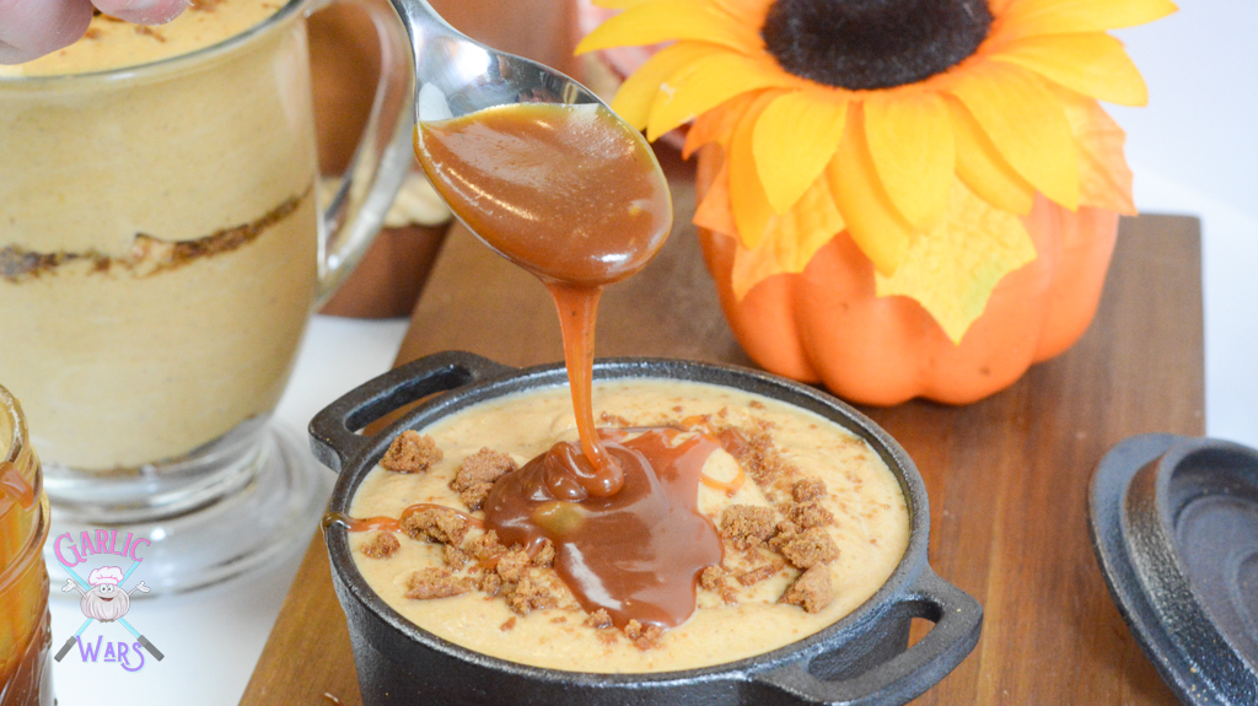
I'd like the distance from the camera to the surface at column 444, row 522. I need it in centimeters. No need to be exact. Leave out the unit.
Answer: 36
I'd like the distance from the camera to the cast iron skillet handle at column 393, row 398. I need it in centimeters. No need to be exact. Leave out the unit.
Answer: 41
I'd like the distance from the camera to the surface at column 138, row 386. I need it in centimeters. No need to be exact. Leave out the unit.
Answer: 41
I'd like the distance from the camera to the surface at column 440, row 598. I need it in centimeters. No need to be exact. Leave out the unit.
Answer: 35
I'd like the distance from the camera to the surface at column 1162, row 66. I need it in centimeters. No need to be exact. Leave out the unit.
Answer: 61
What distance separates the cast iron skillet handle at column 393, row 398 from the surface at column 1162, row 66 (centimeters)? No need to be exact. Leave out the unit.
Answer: 32
